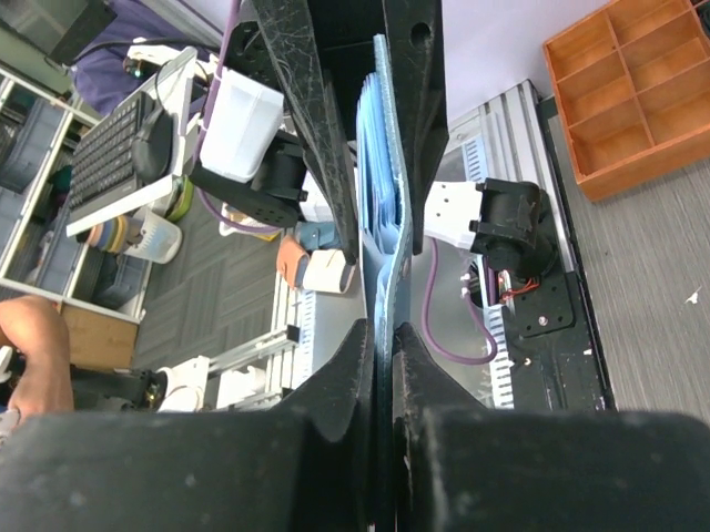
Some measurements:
1. Estimate the camera's range to the spot at <38, 222>. Give it in mm.
3506
2. Estimate the camera's range to the spot at <493, 248>. Give it in mm.
502
3. Depth check: is the spot at <301, 376> in front of the spot at <525, 396> from the camera's point of view? (yes/no)
No.
